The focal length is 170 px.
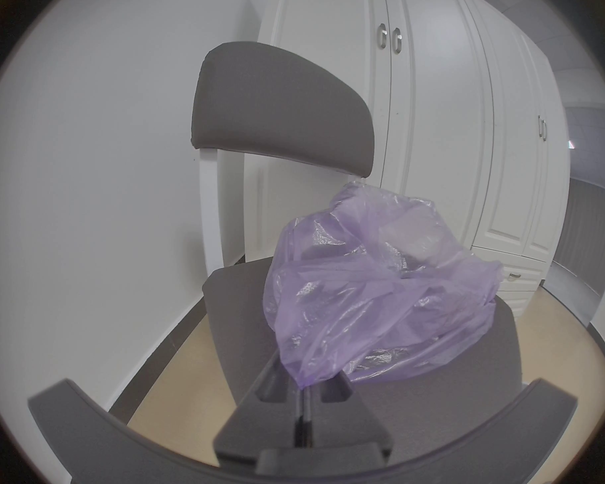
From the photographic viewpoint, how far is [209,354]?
0.493 meters

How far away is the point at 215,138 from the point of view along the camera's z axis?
19.0 cm

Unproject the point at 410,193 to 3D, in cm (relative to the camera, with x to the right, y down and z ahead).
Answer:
(31.5, -14.3, 44.5)

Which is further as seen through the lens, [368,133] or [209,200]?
[368,133]

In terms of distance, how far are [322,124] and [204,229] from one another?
260 millimetres

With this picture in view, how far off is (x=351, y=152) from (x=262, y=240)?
0.369m

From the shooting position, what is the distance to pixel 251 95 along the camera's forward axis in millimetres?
187

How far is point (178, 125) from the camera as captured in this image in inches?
15.35

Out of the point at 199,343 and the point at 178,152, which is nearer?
the point at 178,152

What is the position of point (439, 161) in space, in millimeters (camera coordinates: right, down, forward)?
(401, -241, 397)

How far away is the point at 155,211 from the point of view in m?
0.386

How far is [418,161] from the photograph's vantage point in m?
0.411

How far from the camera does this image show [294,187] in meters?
0.484

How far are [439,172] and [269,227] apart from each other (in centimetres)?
55.0

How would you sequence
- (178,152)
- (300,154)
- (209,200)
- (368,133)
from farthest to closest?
1. (178,152)
2. (368,133)
3. (300,154)
4. (209,200)

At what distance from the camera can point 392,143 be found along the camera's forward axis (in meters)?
0.406

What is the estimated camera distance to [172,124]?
369 mm

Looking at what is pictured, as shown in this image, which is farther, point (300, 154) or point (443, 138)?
point (443, 138)

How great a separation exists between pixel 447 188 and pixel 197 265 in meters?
0.916

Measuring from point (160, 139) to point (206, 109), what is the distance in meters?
0.339

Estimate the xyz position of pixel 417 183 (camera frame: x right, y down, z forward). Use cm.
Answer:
(33.5, -17.2, 43.2)

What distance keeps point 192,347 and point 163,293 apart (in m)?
0.240

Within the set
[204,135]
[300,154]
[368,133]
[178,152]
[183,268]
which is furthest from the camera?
[183,268]
